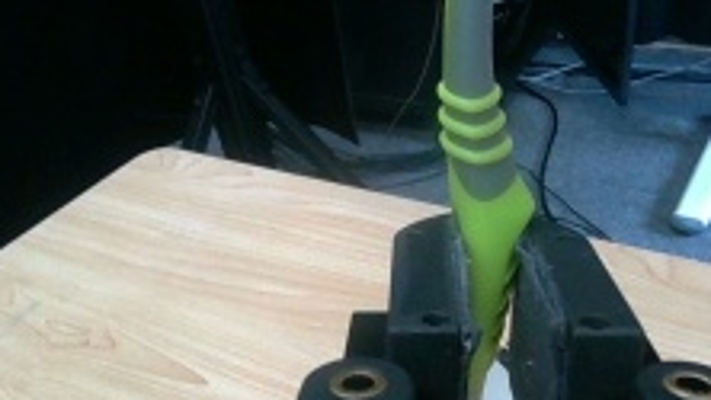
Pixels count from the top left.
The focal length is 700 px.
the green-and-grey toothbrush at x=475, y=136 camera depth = 9.5 centimeters
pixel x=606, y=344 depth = 7.4 centimeters
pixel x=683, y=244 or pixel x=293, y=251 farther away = pixel x=683, y=244
